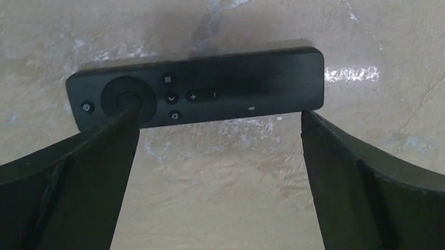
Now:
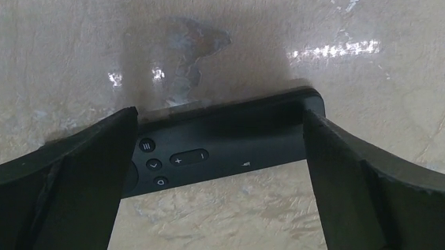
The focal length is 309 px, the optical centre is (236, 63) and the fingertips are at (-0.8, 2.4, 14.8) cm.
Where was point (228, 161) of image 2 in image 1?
[236, 103]
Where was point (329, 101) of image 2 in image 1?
[328, 63]
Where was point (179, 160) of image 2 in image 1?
[194, 96]
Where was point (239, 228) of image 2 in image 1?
[235, 178]
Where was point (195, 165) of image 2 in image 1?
[206, 103]
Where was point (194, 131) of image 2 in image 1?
[210, 71]
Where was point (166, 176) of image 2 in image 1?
[180, 110]
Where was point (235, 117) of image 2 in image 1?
[247, 62]
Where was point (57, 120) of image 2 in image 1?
[93, 51]
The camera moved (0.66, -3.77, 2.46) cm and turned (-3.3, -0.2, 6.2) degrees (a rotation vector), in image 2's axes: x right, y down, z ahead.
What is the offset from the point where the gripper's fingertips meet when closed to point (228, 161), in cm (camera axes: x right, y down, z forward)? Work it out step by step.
Same point in image 1: (236, 103)
Lens distortion: small
Without the rotation = (236, 103) rotated by (3.3, 0.2, -6.2) degrees = (240, 85)
Disparity in y = 85 - 161 = -76 px
Pixels from centre = 85 - 63 = 22 px
Depth = (focal length * move down - pixels from centre * move ahead) / disparity = (309 * (-3.77) - 22 * 2.46) / (-76) = (-1164.93 - 54.12) / (-76) = -1219.05 / (-76) = 16.0 cm
Right of the camera = (x - centre x) * depth / focal length = (228 - 236) * 16.0 / 309 = -0.4 cm
Down from the camera = (y - centre y) * depth / focal length = (161 - 63) * 16.0 / 309 = 5.1 cm
From the fingertips = (right, down, depth) - fingertips = (-0.4, 5.1, 16.0) - (-0.8, 2.4, 14.8) = (0.4, 2.7, 1.2) cm
Between the fingers? no
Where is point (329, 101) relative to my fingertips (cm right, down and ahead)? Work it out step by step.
Same point in image 1: (328, 63)
Lens distortion: small
Without the rotation = (328, 63) rotated by (3.3, 0.2, -6.2) degrees = (328, 35)
Disparity in y = 35 - 101 = -66 px
Pixels from centre = 35 - 63 = -28 px
Depth = (focal length * move down - pixels from centre * move ahead) / disparity = (309 * (-3.77) - (-28) * 2.46) / (-66) = (-1164.93 - (-68.88)) / (-66) = -1096.05 / (-66) = 16.6 cm
Right of the camera = (x - centre x) * depth / focal length = (329 - 236) * 16.6 / 309 = 5.0 cm
Down from the camera = (y - centre y) * depth / focal length = (101 - 63) * 16.6 / 309 = 2.0 cm
From the fingertips = (right, down, depth) - fingertips = (5.0, 2.0, 16.6) - (-0.8, 2.4, 14.8) = (5.8, -0.4, 1.8) cm
Between the fingers? no
